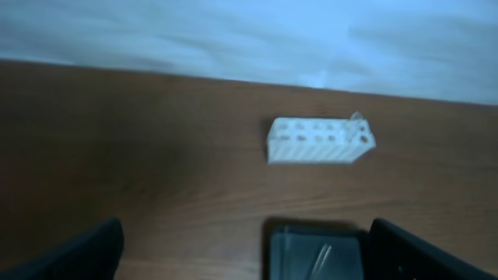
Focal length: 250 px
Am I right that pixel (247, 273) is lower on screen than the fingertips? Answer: yes
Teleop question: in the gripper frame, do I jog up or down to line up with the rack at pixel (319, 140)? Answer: down
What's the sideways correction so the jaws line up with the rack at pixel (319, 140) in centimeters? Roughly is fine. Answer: right 11 centimeters
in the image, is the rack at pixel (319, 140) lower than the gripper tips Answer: no
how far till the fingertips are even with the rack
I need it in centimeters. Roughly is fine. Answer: 34 centimeters
